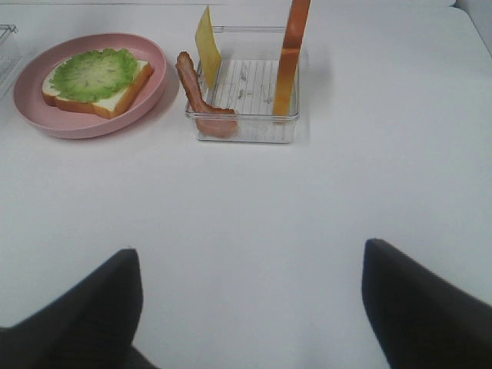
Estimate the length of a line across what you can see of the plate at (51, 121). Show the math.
Actual span ≈ 19.7 cm
Edge pixels: (15, 104), (166, 67)
Apparent span = √((166 − 15)² + (104 − 67)²) = 155 px
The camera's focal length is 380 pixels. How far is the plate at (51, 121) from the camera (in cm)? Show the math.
Depth = focal length × actual span ÷ apparent span = 380 × 19.7 ÷ 155 = 48.3 cm
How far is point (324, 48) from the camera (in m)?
0.596
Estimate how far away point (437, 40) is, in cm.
59.6
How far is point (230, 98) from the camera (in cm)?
52.9
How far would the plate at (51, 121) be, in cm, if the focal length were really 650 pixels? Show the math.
Depth = focal length × actual span ÷ apparent span = 650 × 19.7 ÷ 155 = 82.6 cm
